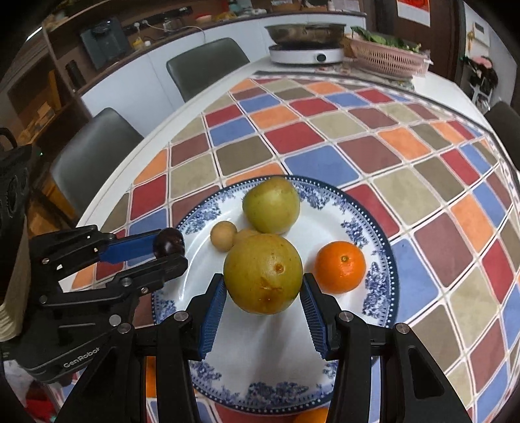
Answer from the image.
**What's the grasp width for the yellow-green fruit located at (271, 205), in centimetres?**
around 4.8 centimetres

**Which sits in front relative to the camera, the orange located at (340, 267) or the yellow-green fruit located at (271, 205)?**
the orange

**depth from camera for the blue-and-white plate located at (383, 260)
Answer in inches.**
around 5.6 inches

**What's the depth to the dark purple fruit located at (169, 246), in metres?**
around 0.139 metres

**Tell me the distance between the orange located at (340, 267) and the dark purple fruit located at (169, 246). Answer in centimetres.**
around 12.5 centimetres

